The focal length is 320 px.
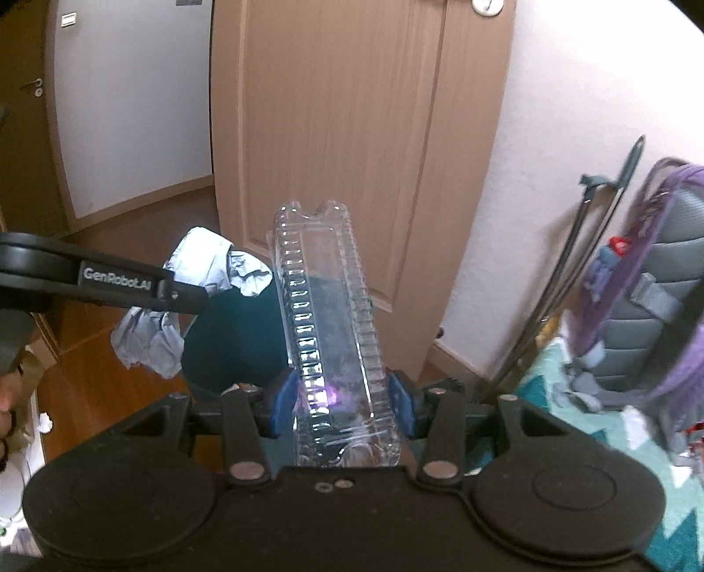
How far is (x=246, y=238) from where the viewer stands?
38.23 inches

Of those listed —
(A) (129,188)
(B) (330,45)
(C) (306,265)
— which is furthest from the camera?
(A) (129,188)

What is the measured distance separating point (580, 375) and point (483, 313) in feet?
1.182

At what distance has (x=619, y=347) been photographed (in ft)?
1.177

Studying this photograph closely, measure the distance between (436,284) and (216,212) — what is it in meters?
1.378

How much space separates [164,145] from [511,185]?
1.854 m

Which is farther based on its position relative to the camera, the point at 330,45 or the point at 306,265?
the point at 330,45

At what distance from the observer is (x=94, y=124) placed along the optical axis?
1.179 m

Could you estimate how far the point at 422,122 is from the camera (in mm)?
536

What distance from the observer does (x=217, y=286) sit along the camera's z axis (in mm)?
195

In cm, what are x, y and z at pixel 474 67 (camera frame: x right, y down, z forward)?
(22.1, -39.8, 42.3)

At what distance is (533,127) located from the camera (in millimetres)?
485

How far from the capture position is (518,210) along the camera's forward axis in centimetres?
59.0

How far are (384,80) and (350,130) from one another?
0.135m

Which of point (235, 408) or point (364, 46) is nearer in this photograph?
point (235, 408)

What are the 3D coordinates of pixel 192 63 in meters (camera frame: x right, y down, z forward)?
(-0.888, -1.364, 1.361)

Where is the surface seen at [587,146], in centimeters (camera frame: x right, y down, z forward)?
(43.8, -27.8, 42.4)

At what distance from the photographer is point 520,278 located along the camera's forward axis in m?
0.649

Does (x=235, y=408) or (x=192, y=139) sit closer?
(x=235, y=408)

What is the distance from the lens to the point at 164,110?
1437 millimetres

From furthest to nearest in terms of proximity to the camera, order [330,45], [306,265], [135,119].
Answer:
[135,119] > [330,45] > [306,265]

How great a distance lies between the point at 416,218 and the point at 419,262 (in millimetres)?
100

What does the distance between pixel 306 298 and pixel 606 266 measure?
1.640ft
